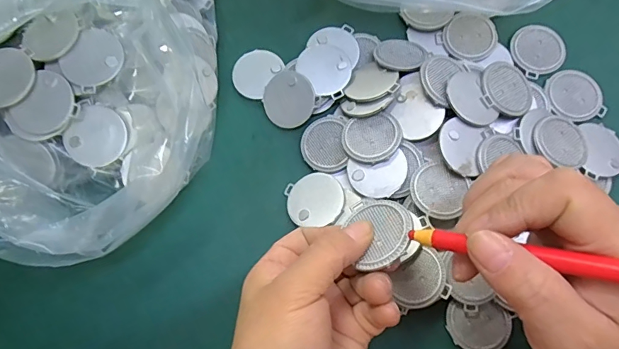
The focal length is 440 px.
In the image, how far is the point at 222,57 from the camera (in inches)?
13.47

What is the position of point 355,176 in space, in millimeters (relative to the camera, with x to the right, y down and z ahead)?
(32, 1, 304)

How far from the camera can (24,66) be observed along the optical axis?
0.927ft

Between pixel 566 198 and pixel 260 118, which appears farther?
pixel 260 118

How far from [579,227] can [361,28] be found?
236mm

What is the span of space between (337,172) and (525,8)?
6.62 inches

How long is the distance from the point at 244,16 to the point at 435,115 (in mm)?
173

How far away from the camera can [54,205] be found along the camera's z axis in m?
0.284

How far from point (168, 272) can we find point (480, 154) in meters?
0.230

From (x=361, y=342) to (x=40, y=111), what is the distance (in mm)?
243

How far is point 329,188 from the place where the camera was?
0.305 metres

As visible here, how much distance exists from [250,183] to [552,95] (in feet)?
0.766

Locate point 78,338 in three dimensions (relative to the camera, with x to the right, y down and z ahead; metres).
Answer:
(-0.157, 0.111, 0.298)

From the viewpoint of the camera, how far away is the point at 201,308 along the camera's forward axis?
0.995 ft

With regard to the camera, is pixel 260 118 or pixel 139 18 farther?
pixel 260 118

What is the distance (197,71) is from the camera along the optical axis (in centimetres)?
31.8

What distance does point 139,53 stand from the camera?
0.958 ft

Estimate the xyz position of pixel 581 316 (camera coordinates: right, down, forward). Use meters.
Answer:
(0.103, 0.054, 0.166)

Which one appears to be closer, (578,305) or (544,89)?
(578,305)

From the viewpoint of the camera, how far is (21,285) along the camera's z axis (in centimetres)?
30.5

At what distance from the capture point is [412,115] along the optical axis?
304 millimetres

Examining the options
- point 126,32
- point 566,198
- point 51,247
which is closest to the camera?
point 566,198

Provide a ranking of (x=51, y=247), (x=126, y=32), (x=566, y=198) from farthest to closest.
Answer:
1. (x=126, y=32)
2. (x=51, y=247)
3. (x=566, y=198)
